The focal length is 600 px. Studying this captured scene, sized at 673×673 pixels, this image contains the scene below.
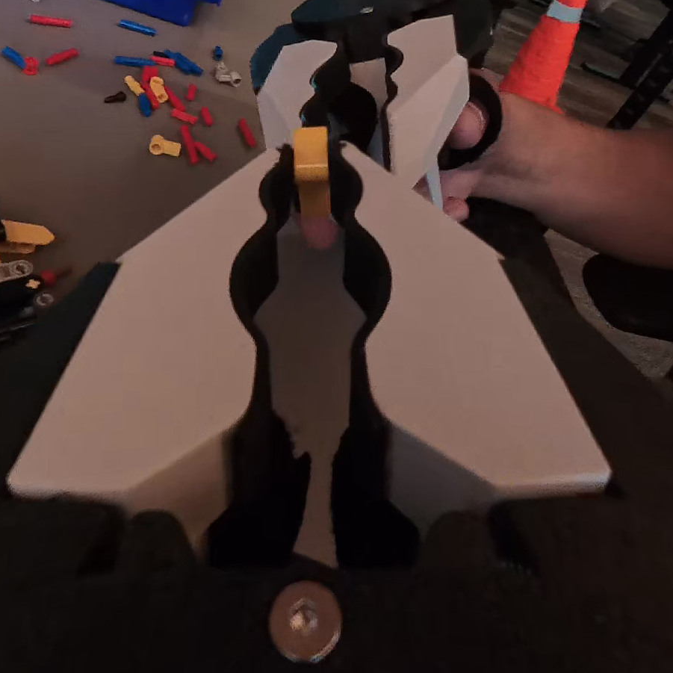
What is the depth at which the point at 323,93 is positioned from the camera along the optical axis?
205 millimetres

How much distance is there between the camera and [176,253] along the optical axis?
9.5cm

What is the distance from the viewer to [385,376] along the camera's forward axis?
79mm

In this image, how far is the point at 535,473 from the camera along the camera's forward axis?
7.1 cm

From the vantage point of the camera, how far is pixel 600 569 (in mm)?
64

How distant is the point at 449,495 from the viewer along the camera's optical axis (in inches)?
2.88

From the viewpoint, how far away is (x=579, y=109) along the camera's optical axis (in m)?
2.660

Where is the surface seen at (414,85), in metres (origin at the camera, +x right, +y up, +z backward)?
(0.024, 0.077, -0.171)

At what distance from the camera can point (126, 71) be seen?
1.121 feet

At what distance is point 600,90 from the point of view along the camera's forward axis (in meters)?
2.925

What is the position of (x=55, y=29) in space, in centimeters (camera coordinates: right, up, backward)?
(-17.7, 19.5, -34.1)

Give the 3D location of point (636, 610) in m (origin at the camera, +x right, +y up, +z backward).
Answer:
(0.027, -0.023, -0.062)
